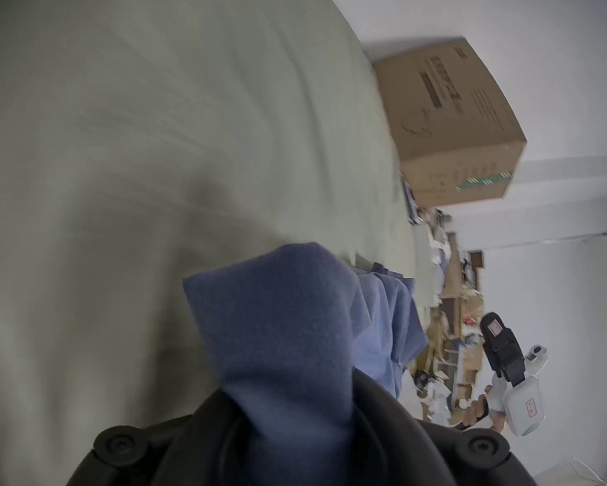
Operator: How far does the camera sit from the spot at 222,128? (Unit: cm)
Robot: 13.0 centimetres
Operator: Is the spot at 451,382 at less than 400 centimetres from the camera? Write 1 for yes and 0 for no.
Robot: 1
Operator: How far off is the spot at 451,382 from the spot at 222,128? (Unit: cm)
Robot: 292.7 centimetres
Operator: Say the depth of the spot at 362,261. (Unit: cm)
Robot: 30.1 centimetres
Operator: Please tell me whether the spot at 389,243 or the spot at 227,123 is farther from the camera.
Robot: the spot at 389,243
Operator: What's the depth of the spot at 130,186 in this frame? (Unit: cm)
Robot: 8.3 centimetres
